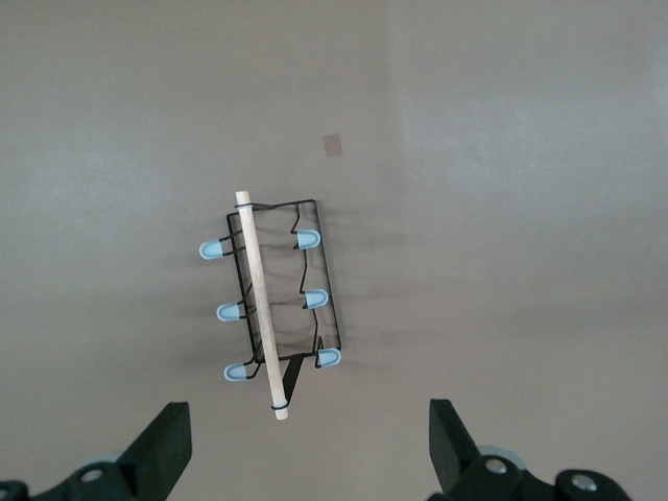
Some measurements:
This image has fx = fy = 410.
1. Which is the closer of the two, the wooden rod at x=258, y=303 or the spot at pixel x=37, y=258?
The closer one is the wooden rod at x=258, y=303.
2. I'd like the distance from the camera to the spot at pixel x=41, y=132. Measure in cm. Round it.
Approximately 58 centimeters.
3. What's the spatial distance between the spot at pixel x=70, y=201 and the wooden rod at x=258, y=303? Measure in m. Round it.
Somewhere around 0.37 meters.
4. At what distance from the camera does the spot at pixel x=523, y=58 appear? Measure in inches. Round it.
Estimated at 22 inches.
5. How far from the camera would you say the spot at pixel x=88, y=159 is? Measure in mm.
Its depth is about 583 millimeters.
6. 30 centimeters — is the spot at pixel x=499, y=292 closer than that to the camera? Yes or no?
no
